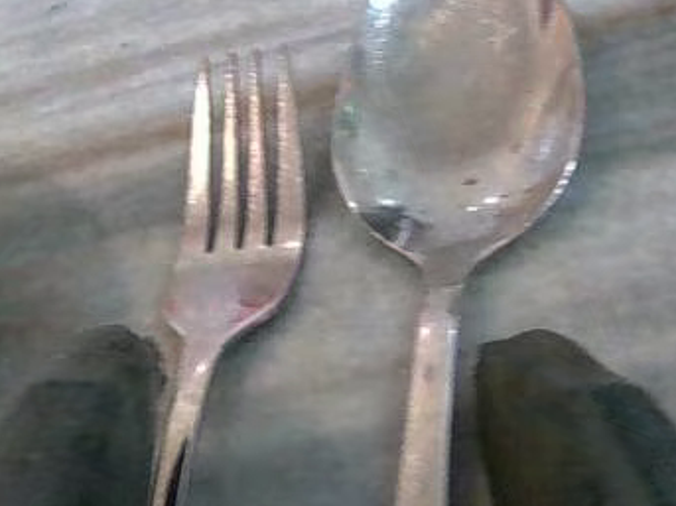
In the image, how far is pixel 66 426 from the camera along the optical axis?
73 mm

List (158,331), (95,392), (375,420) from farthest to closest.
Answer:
(158,331) > (375,420) > (95,392)

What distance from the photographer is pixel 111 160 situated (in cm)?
17.1

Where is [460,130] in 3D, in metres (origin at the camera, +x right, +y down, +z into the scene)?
(0.019, -0.020, 0.133)

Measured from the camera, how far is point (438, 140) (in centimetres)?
13.3

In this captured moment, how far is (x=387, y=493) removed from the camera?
10.2 cm

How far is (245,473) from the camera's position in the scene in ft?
0.359

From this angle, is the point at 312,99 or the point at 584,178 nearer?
the point at 584,178

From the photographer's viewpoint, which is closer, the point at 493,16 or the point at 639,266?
the point at 639,266

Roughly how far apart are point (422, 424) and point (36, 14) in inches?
7.40

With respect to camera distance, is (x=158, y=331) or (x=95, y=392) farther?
(x=158, y=331)

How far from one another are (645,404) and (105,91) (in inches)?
5.90

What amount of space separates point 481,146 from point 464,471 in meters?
0.054

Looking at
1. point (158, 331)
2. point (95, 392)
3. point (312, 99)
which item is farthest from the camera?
point (312, 99)

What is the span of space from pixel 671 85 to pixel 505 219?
4.1 centimetres

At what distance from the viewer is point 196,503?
10.8 centimetres

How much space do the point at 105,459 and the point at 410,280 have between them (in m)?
0.064

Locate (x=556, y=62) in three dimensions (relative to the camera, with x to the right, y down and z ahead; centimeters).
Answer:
(3.5, -3.1, 13.5)

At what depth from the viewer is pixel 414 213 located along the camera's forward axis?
12.6 centimetres

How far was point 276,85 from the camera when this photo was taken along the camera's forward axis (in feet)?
0.552

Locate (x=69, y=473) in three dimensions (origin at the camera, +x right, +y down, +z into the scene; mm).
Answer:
(-24, 20, 67)

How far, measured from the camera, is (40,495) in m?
0.064

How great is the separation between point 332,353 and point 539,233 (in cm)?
3.7
